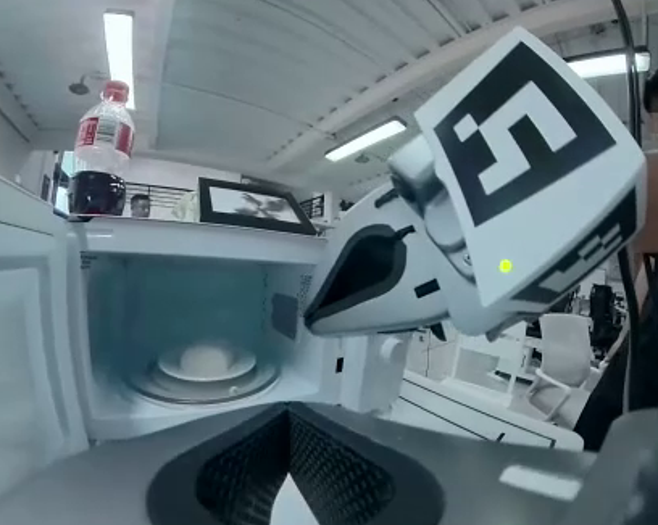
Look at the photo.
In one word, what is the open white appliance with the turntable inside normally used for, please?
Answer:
Heating
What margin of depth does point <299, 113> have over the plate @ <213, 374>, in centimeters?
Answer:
That's about 225.0 centimeters.
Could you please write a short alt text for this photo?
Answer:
A robotic gripper with a black-and-white marker reaches near an open white microwave in a bright indoor workspace.
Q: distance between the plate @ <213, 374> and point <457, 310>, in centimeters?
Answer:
Roughly 31.1 centimeters.
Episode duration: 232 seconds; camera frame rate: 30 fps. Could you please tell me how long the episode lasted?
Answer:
232 seconds
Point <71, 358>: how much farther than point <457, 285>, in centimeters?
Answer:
Depth difference is 3.0 centimeters.
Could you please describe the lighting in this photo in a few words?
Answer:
Bright, cool overhead indoor lighting
